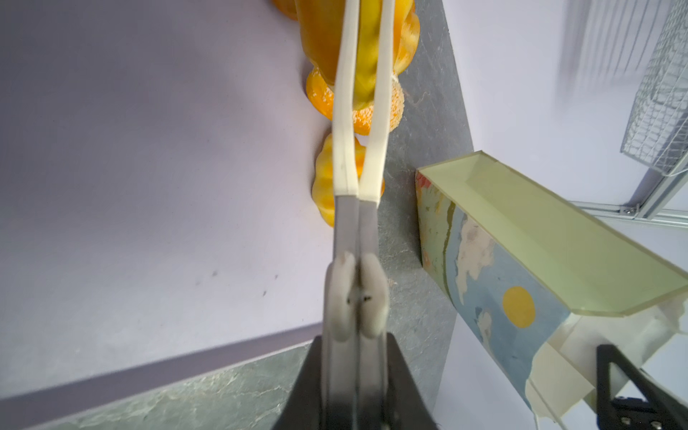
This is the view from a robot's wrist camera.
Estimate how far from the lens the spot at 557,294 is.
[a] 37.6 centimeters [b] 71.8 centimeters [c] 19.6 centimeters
[c]
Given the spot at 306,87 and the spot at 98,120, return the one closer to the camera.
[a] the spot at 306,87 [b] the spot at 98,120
[b]
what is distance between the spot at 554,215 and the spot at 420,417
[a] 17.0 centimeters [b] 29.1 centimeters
[b]
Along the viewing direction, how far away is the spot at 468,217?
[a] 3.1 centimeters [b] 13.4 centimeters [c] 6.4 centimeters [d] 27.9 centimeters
[d]
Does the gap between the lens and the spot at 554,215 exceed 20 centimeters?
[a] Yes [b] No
[a]
